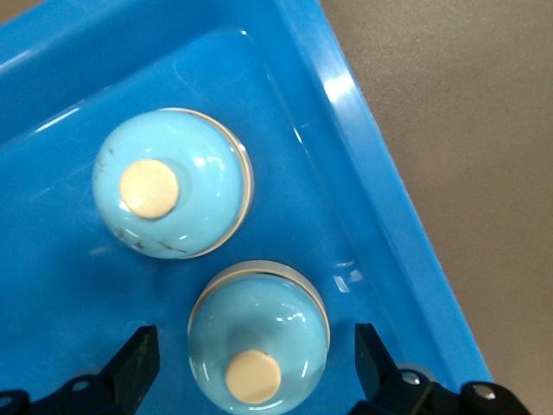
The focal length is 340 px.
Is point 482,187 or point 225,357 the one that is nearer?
point 225,357

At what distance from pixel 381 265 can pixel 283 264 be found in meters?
0.04

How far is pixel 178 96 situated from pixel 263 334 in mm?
109

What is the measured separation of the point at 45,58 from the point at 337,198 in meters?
0.13

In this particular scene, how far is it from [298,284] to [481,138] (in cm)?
10.7

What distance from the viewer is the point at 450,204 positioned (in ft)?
0.51

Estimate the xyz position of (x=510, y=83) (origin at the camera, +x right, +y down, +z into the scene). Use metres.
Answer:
(0.105, -0.057, 0.150)

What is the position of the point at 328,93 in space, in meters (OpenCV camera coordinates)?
(0.018, -0.041, 0.120)

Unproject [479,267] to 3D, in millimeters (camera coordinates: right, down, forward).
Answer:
(97, 28, 160)

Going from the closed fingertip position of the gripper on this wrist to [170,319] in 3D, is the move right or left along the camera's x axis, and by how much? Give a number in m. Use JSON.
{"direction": "left", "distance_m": 0.042}

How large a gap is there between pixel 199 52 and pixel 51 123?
76 millimetres

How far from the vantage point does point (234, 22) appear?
0.467 feet

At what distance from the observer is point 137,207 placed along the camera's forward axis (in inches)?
4.49

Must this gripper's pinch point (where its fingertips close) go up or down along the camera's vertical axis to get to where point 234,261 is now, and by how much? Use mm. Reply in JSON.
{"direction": "up", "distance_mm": 35}

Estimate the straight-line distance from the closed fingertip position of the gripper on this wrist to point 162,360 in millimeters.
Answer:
50

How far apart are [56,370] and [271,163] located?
15.0cm

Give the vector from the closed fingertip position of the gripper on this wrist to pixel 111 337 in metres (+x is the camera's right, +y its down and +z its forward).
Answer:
(-0.072, 0.004, 0.001)

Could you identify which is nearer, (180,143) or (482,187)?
(180,143)

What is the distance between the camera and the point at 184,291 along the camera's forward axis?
0.532 feet

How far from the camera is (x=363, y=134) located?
4.79 inches

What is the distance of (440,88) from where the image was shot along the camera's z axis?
0.494 feet

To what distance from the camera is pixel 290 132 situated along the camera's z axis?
0.15 metres

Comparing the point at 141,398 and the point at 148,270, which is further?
the point at 148,270

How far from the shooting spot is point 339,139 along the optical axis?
123 mm

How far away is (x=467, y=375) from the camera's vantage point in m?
0.13
